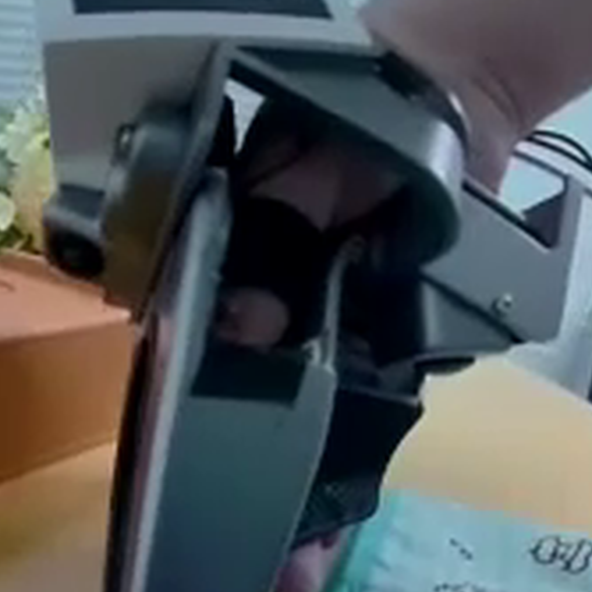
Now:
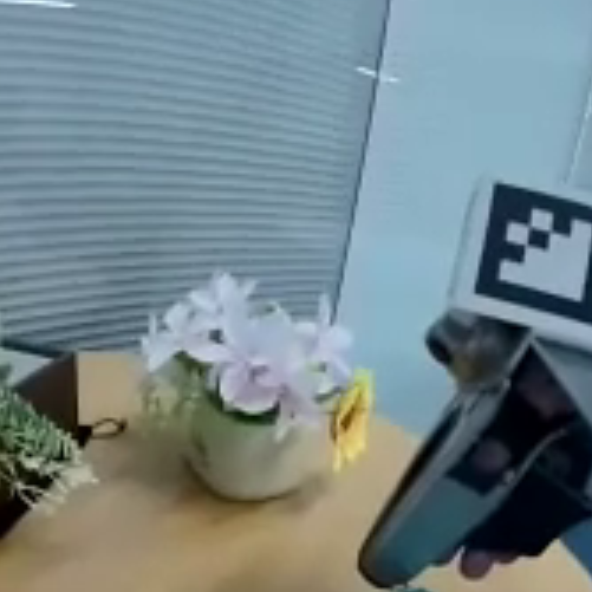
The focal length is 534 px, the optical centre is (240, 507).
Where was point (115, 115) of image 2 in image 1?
hidden
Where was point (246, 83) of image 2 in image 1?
hidden
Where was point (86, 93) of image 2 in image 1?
hidden
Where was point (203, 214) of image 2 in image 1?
hidden
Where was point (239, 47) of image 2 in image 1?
hidden
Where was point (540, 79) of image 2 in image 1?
out of view
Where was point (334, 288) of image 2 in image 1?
hidden
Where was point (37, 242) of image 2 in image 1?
hidden
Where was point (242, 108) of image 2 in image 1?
hidden
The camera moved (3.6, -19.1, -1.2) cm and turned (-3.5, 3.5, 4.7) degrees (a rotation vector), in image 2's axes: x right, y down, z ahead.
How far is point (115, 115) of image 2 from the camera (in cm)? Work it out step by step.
Match in image 1: hidden, so can't triangulate
Depth ≈ 68.4 cm
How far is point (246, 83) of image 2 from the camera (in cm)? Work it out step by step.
Match in image 1: hidden, so can't triangulate
Depth ≈ 77.0 cm
